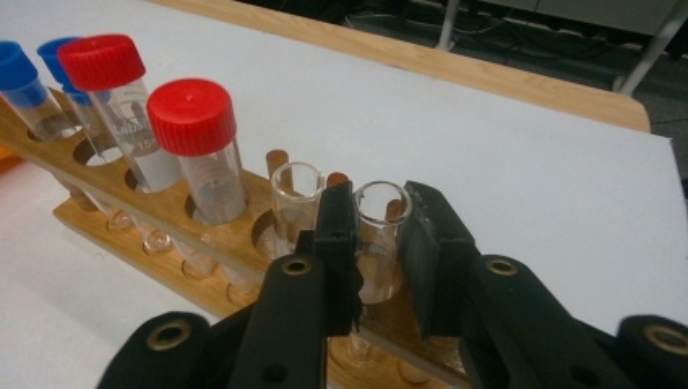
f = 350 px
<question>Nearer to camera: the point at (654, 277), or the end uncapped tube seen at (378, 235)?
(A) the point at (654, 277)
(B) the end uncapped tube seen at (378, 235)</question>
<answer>(B) the end uncapped tube seen at (378, 235)</answer>
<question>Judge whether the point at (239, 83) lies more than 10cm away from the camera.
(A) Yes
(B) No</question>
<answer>(A) Yes</answer>
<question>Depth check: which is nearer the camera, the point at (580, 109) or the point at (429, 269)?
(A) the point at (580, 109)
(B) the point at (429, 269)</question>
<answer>(B) the point at (429, 269)</answer>
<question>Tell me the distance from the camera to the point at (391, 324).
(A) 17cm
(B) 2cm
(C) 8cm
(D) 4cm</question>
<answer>(C) 8cm</answer>
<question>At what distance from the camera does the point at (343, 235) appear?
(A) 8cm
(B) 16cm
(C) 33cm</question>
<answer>(A) 8cm</answer>
